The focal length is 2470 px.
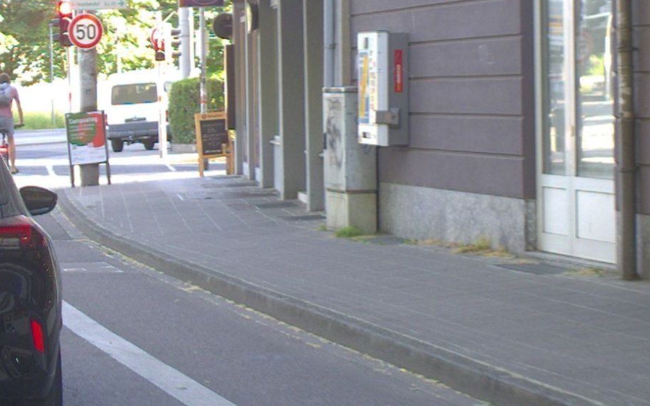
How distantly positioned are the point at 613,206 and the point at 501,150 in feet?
7.80

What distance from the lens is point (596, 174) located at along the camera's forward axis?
60.7 ft

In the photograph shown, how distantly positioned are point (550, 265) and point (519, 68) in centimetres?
175

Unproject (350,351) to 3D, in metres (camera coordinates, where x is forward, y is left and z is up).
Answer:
(15.41, -0.16, -0.92)

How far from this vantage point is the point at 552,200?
19.3 metres

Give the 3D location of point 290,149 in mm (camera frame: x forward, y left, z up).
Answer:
(34729, 482, 740)

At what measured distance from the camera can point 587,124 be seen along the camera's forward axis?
18539mm

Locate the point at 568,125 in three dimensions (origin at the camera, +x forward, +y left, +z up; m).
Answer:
(19.22, -1.88, 0.60)

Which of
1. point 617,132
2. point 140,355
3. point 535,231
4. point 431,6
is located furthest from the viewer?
point 431,6

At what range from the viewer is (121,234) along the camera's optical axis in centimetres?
2735

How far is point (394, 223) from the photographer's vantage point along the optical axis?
23.4m

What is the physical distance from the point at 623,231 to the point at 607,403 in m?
6.55

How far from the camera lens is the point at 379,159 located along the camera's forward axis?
2330 cm

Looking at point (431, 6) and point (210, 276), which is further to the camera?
point (431, 6)

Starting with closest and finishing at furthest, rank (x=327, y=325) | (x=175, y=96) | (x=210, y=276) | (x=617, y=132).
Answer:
(x=327, y=325) → (x=617, y=132) → (x=210, y=276) → (x=175, y=96)

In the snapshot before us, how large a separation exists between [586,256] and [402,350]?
14.7 feet

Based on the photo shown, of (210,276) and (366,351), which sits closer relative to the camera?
(366,351)

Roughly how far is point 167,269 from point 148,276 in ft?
4.13

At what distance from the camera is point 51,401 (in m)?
9.92

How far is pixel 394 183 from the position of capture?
919 inches

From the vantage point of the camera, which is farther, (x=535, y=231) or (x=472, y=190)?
(x=472, y=190)

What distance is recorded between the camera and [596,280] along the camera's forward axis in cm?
1753

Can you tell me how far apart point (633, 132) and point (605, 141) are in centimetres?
79
